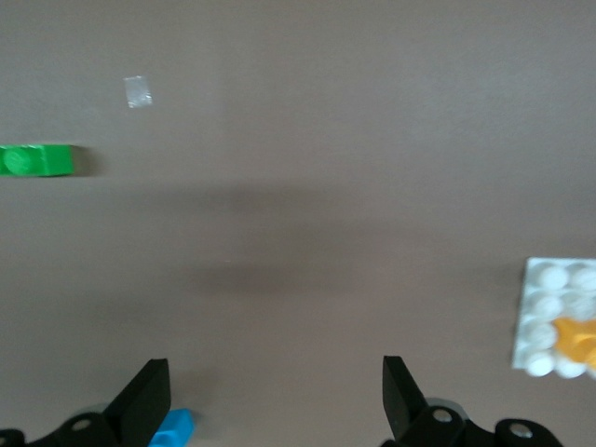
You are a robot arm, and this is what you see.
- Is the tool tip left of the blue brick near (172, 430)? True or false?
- false
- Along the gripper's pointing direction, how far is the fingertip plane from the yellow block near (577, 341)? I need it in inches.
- 7.4 inches
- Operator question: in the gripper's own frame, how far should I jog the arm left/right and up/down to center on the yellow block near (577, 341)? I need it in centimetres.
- right 28.6 centimetres; down 6.8 centimetres
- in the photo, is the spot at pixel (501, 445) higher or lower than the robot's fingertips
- lower
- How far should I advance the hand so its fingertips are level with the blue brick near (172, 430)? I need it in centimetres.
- 23.6 centimetres
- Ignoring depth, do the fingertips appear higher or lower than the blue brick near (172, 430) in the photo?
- higher
